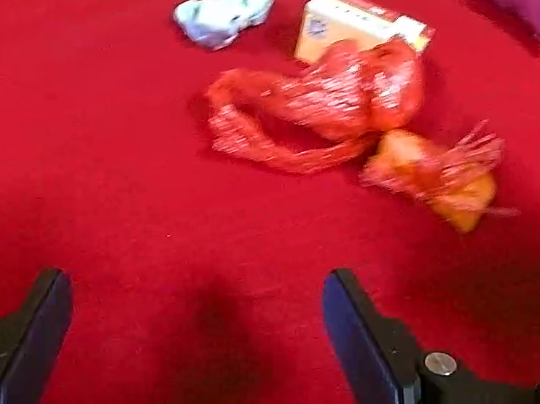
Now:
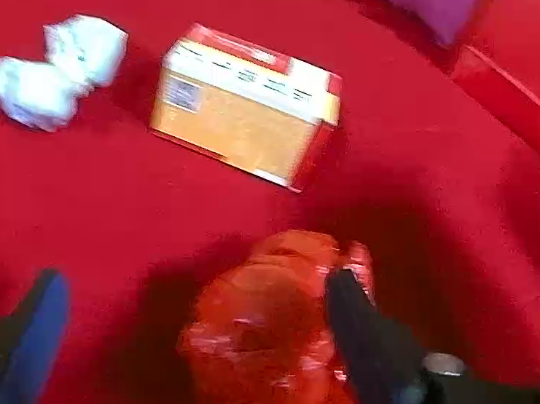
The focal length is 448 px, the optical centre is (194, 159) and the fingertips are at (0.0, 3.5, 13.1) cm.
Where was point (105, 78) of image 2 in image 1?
[258, 19]
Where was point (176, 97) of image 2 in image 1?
[310, 30]
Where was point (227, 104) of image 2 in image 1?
[347, 34]
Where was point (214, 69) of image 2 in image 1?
[338, 11]
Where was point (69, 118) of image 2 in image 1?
[233, 39]
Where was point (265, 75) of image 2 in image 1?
[376, 20]
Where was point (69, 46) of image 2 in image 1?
out of view
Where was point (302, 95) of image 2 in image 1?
[402, 35]
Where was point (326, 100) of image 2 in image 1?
[420, 41]
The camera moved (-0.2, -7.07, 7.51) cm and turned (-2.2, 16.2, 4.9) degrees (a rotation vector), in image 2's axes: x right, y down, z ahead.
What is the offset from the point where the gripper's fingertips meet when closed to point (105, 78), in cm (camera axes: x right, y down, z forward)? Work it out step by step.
Same point in image 1: (258, 19)
Lens distortion: too large to triangulate
Depth by eye ≈ 23.6 cm
Right of the camera = (x - centre x) * depth / focal length = (105 - 194) * 23.6 / 448 = -4.7 cm
Down from the camera = (y - centre y) * depth / focal length = (78 - 159) * 23.6 / 448 = -4.3 cm
Offset = (right, down, depth) - fingertips = (-4.7, -4.3, 23.6) - (0.0, 3.5, 13.1) = (-4.7, -7.8, 10.5) cm
If I closed now, would that point be between the fingertips? no
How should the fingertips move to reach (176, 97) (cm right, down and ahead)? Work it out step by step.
Same point in image 1: (310, 30)
Lens distortion: too large to triangulate
Depth by eye ≈ 21.4 cm
Right of the camera = (x - centre x) * depth / focal length = (176 - 194) * 21.4 / 448 = -0.9 cm
Down from the camera = (y - centre y) * depth / focal length = (97 - 159) * 21.4 / 448 = -3.0 cm
Offset = (right, down, depth) - fingertips = (-0.9, -3.0, 21.4) - (0.0, 3.5, 13.1) = (-0.9, -6.5, 8.3) cm
If I closed now, would that point be between the fingertips? no
